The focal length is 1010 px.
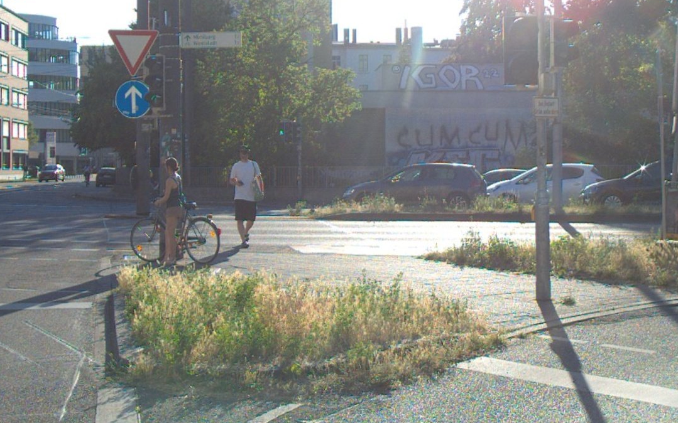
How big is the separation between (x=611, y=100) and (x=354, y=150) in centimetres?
1779

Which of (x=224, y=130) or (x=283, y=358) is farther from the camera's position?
(x=224, y=130)

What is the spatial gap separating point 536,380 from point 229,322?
8.10 ft

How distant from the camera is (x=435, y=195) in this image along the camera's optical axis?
93.6 ft

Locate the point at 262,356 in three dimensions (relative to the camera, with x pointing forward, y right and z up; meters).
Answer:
(7.64, -0.57, -1.03)

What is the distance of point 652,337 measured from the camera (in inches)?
360

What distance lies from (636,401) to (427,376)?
1.62 metres

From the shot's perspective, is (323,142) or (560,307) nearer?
(560,307)

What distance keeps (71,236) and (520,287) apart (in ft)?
38.2

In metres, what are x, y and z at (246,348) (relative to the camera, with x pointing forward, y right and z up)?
(7.73, -0.70, -0.99)

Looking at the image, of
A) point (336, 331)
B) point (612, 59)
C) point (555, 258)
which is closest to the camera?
point (336, 331)

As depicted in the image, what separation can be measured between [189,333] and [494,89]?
46.4m

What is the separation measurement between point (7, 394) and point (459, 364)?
335 cm

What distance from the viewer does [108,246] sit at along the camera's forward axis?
63.2 feet

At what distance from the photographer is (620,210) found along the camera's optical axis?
2451cm

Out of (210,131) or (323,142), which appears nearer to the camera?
(210,131)

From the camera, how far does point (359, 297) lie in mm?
10041

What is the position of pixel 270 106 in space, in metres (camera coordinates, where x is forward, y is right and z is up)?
(42.22, -2.86, 4.20)

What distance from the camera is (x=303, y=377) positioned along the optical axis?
24.0 feet

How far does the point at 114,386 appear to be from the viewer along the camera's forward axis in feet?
23.6

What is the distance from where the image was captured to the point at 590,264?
1416 centimetres

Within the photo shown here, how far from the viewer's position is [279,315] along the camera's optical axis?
26.8ft

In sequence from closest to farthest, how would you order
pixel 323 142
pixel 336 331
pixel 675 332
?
1. pixel 336 331
2. pixel 675 332
3. pixel 323 142
